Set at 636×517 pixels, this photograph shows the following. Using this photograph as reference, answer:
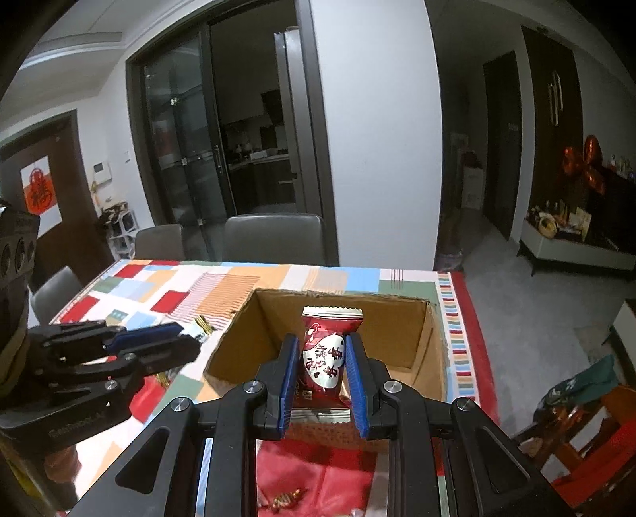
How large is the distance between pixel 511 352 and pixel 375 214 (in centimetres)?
115.5

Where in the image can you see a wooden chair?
[580, 422]

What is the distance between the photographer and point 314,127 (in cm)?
112.1

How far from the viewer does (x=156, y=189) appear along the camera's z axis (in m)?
1.647

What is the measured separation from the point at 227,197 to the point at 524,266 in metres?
2.584

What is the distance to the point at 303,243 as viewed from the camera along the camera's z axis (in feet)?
2.329

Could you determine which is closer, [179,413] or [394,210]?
[179,413]

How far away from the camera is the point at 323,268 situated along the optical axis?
64.4 centimetres

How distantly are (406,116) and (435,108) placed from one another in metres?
0.159

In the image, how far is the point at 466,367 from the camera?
0.335 m

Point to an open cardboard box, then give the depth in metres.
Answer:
(421, 350), 0.289 metres

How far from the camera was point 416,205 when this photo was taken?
122.7 centimetres

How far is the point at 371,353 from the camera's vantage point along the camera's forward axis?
343mm

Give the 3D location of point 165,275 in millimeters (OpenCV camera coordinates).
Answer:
(-539, 3, 721)

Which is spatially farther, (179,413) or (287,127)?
(287,127)

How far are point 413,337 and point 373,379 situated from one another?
0.249 m

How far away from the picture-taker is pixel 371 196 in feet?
4.156

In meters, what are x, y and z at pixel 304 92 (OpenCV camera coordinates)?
(-0.097, -1.024, 1.109)

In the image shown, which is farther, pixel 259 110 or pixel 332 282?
pixel 259 110
